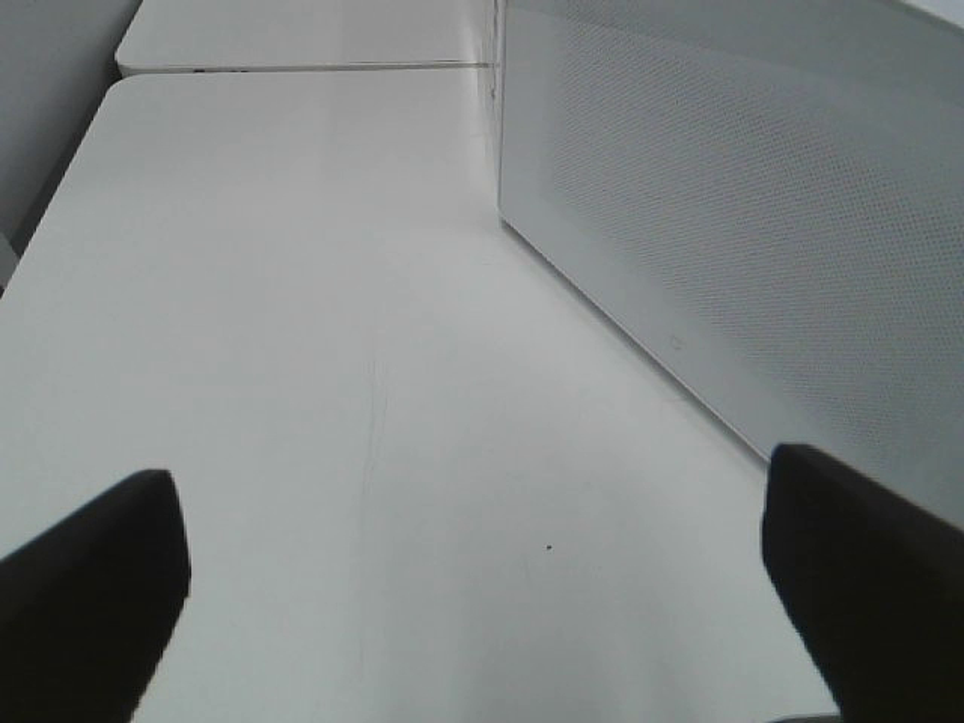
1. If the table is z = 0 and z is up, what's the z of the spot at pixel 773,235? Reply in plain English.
It's 13.6 cm up.
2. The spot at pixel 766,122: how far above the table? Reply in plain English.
It's 18.2 cm up.
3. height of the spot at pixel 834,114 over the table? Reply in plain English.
It's 19.9 cm up.
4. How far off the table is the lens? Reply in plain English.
It's 36.1 cm up.
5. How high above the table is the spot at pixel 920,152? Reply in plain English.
It's 20.3 cm up.
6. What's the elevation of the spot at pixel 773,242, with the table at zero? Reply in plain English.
Its height is 13.2 cm.
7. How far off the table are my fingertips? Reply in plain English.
The drop is 25.0 cm.
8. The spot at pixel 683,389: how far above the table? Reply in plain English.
It's 0.0 cm up.
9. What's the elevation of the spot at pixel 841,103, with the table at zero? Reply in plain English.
It's 20.4 cm up.
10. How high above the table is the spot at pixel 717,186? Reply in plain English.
It's 14.0 cm up.
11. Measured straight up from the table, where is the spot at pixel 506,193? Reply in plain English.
It's 3.0 cm up.
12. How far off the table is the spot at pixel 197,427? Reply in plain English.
Its height is 0.0 cm.
